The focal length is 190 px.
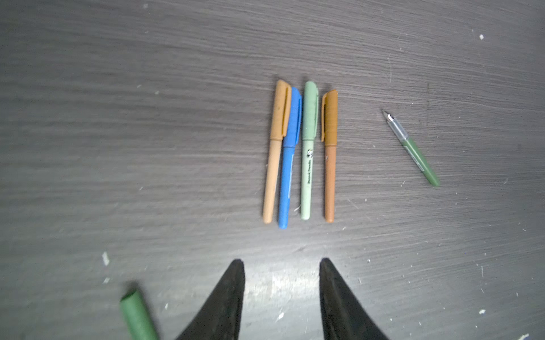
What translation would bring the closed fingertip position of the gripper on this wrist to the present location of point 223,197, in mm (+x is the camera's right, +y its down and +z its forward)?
(-55, -17, 98)

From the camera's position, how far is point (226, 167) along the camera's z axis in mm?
192

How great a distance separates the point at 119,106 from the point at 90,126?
2.8cm

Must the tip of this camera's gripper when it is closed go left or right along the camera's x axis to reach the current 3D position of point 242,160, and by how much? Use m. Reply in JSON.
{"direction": "left", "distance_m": 0.037}

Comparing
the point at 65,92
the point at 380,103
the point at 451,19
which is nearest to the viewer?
the point at 65,92

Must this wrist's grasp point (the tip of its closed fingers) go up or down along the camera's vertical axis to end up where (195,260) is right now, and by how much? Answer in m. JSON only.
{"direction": "down", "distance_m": 0.039}

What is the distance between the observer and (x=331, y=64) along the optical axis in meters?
0.22

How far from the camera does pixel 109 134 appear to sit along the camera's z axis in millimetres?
167

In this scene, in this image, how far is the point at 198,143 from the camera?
18.5cm

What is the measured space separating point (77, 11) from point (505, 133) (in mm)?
553

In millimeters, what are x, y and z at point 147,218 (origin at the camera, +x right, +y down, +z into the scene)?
(-122, 49, 175)

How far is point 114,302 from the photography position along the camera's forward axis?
169 mm

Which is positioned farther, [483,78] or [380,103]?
[483,78]

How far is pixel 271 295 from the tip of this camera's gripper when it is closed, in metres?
0.14

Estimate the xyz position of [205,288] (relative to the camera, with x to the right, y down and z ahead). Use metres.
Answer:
(-0.073, 0.118, 0.189)

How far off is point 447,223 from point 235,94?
1.075 feet

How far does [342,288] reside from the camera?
0.07 metres

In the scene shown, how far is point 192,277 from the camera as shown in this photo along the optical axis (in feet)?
0.61

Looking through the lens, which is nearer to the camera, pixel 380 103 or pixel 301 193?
pixel 301 193

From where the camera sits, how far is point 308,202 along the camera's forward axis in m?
0.20

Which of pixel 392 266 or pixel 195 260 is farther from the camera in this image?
pixel 392 266

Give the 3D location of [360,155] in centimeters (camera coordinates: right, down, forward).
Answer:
(9.8, -0.8, 23.2)

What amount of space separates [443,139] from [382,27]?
167 mm

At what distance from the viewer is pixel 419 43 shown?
0.26m

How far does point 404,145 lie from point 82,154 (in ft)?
1.11

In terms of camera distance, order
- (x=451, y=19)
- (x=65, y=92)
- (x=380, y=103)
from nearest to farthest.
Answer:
(x=65, y=92) → (x=380, y=103) → (x=451, y=19)

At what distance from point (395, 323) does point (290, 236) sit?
189mm
